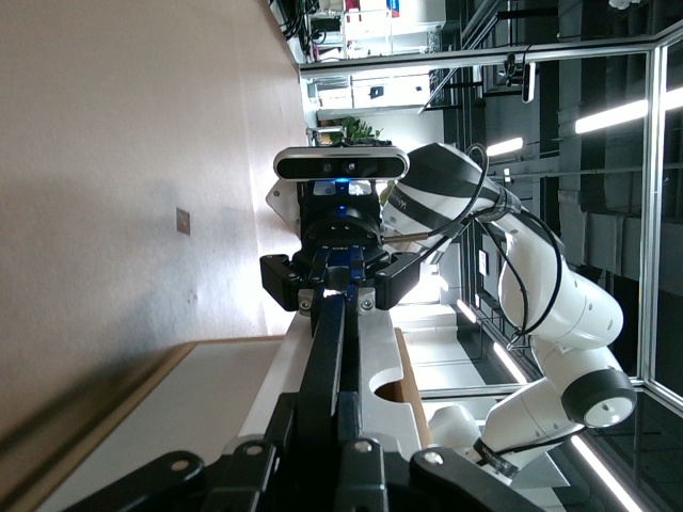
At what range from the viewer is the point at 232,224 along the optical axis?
0.569 m

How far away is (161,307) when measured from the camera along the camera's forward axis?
13.96 inches

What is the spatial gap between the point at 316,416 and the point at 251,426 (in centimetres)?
4.4

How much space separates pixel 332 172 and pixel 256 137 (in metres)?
0.473

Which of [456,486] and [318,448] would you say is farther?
[318,448]

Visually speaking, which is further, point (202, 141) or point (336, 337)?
point (202, 141)

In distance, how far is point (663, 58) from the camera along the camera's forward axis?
1.321m

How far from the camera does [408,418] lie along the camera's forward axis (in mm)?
188

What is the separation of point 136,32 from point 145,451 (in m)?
0.326

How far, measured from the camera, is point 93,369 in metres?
0.262

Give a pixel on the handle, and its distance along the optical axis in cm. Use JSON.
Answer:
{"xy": [326, 353], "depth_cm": 17.6}

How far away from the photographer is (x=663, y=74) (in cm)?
134.7

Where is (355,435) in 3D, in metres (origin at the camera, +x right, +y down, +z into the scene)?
(0.003, 0.054, 0.128)

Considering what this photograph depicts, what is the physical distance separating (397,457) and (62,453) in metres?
0.213

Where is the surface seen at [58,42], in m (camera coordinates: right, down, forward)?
(-0.176, -0.134, 0.252)

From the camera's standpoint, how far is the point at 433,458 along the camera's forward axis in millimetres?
109

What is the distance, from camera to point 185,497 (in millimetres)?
105
